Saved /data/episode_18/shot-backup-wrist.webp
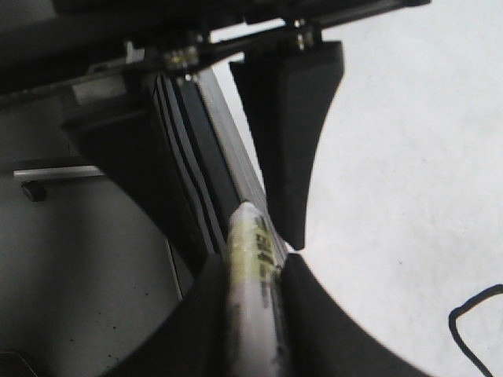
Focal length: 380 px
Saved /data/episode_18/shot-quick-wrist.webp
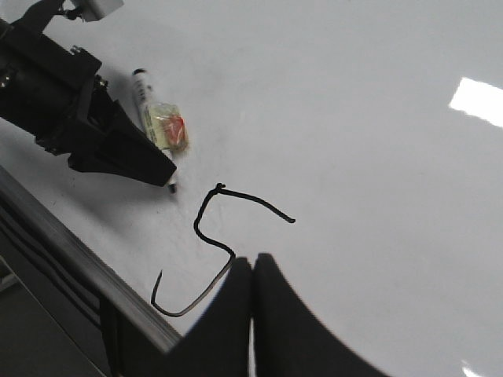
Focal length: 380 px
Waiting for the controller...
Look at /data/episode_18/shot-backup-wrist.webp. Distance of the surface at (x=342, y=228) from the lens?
276 millimeters
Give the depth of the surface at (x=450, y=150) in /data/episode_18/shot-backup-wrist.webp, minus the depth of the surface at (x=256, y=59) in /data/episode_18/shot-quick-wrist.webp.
-78 millimeters
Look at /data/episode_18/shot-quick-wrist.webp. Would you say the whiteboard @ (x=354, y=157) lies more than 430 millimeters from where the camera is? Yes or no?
No
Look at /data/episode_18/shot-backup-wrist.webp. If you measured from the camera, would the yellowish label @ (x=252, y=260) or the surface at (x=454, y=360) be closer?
The yellowish label @ (x=252, y=260)
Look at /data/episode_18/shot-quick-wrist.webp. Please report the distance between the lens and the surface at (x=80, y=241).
364 millimeters
